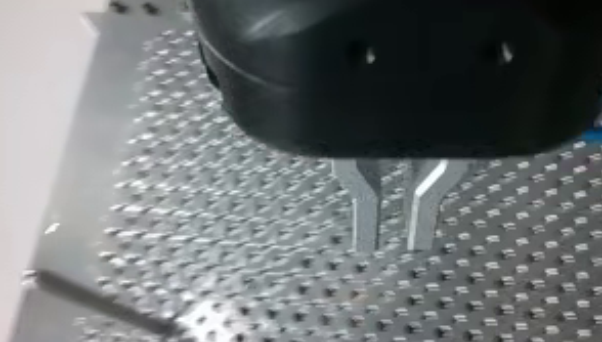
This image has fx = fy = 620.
Q: Which one is less deep in the scene, the surface at <9, 336> or the surface at <89, 72>?
A: surface at <9, 336>
Q: Is the surface at <297, 320> less than 20 cm from the camera? True or false?
A: False.
Q: Depth reading at the surface at <586, 171>? Use centimeters. Digits only.
A: 44.1
Q: Find the real distance, not the image one, between the surface at <9, 336> and the surface at <297, 320>. Use centimeters. Digits only.
A: 21.5
Q: Depth-wise, which is further back, the surface at <355, 306> or the surface at <66, 150>?
A: surface at <66, 150>
Q: Estimate depth: the surface at <197, 132>. Use centimeters. Digits only.
A: 51.2
